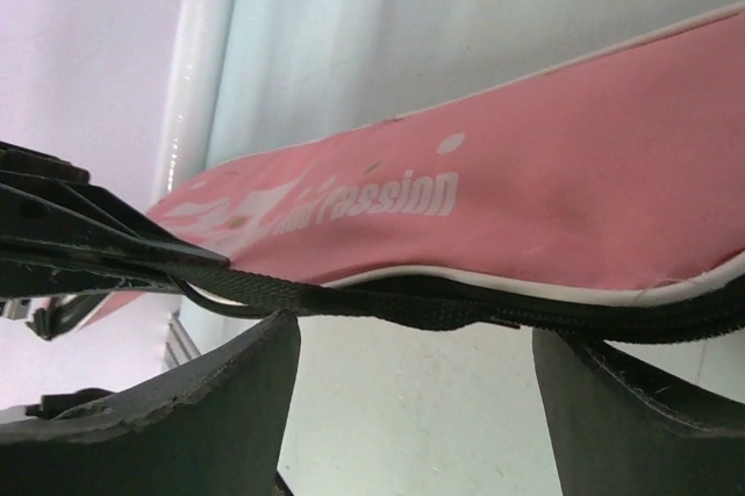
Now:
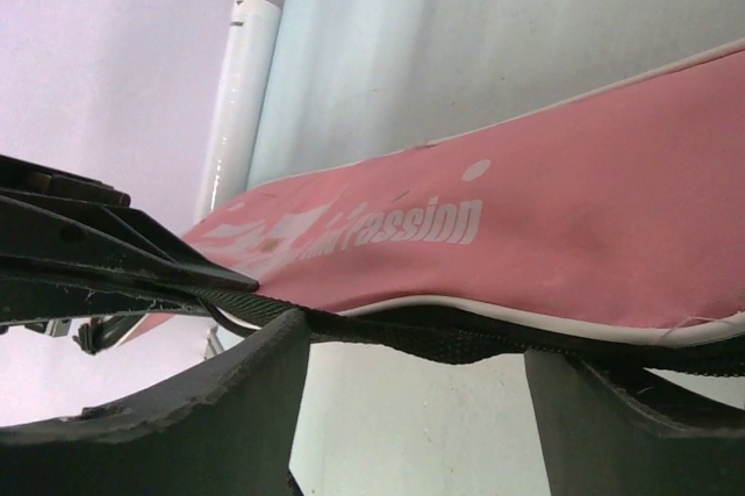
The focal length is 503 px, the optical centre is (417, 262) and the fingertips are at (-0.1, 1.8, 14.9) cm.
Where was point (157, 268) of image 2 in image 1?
[124, 245]
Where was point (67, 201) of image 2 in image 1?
[25, 176]
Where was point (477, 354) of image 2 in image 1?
[460, 320]
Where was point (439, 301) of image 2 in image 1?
[422, 271]
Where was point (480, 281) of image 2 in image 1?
[462, 251]
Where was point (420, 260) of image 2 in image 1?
[399, 232]
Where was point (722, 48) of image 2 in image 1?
[684, 23]
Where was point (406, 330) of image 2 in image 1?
[391, 299]
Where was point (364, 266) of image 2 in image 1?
[341, 239]
